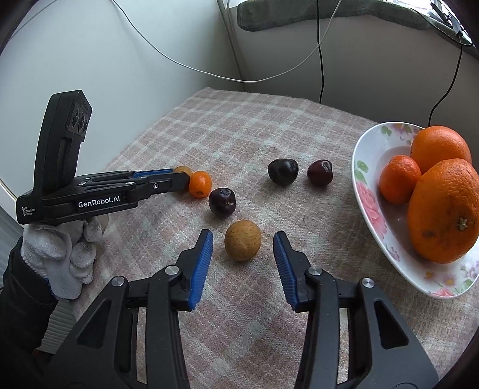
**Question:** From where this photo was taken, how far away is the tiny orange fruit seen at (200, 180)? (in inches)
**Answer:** Looks like 7.0 inches.

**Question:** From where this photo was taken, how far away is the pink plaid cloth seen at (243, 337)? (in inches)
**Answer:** Looks like 3.7 inches.

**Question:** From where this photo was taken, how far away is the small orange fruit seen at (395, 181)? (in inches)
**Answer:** Looks like 4.0 inches.

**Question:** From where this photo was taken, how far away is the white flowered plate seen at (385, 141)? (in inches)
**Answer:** Looks like 5.4 inches.

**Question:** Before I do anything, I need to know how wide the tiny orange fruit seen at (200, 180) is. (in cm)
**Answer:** Probably around 2.2 centimeters.

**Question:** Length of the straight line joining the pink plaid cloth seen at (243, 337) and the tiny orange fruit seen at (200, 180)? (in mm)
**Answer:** About 142 millimeters apart.

